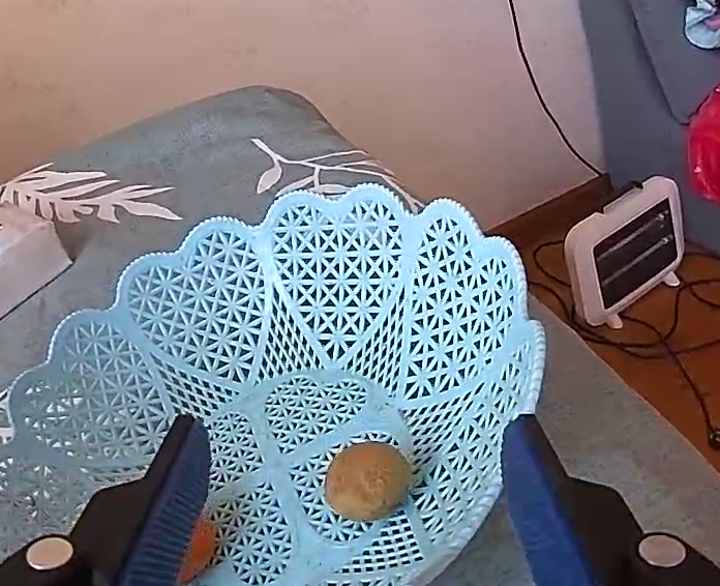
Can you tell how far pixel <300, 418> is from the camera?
25.2 centimetres
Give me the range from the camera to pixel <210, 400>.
27.9 centimetres
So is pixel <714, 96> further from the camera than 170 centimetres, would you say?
no
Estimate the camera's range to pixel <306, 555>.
20.3 centimetres
